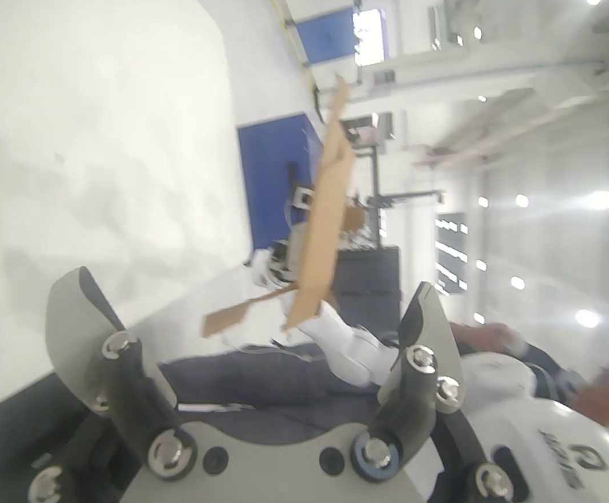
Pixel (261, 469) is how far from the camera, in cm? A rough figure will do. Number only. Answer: 5
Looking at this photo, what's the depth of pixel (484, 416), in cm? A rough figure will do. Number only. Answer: 37
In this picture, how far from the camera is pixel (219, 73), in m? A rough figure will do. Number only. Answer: 0.67
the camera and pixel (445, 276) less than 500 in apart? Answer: yes
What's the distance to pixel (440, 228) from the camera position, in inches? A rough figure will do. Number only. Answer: 265
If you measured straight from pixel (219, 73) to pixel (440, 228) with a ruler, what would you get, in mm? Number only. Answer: 6923
